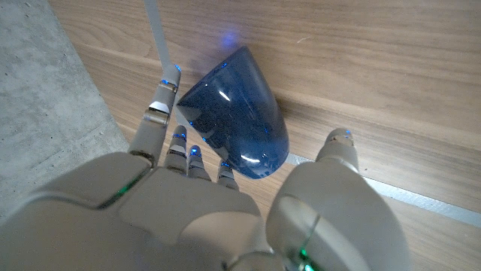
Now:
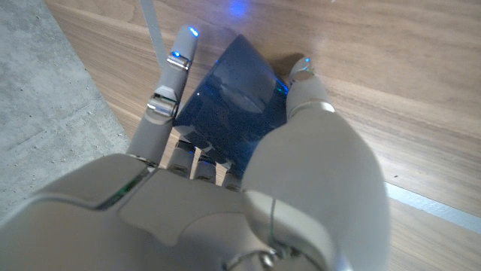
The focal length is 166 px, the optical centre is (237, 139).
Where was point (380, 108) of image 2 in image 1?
[343, 115]
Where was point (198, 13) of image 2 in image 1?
[201, 50]
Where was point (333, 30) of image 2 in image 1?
[300, 61]
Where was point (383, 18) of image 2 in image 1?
[332, 52]
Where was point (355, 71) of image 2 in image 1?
[320, 88]
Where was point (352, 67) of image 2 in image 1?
[317, 85]
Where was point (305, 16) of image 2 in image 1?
[280, 51]
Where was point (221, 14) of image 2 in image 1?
[219, 51]
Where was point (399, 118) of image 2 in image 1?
[357, 121]
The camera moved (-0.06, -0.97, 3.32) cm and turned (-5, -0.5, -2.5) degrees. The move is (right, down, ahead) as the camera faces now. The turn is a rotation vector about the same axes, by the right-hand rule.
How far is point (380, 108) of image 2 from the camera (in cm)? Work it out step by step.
In image 1: (343, 115)
Lens distortion: small
With the camera's turn undone = (343, 115) rotated by (5, 0.5, 2.5) degrees = (348, 105)
Disparity in x = 348 - 380 = -32 px
Pixels from centre = 348 - 237 = 111 px
Depth = (focal length * move right - pixels from centre * move ahead) / disparity = (166 * (-0.06) - 111 * 3.32) / (-32) = (-9.96 - 368.52) / (-32) = -378.48 / (-32) = 11.8 cm
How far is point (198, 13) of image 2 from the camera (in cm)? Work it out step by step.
In image 1: (201, 50)
Lens distortion: small, but non-square pixels can throw off triangulation
Depth: about 13.2 cm
